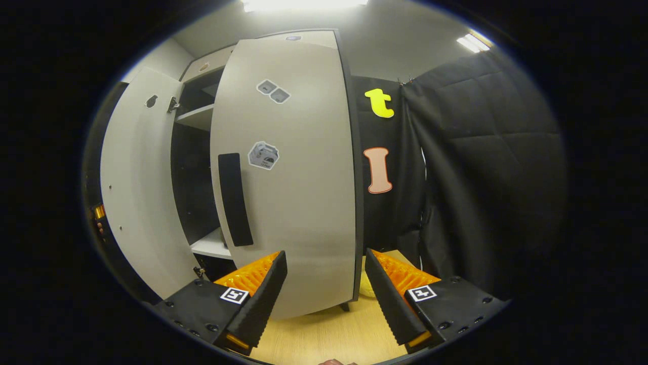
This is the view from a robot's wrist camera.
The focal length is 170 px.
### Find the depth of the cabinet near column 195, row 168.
42.6 centimeters

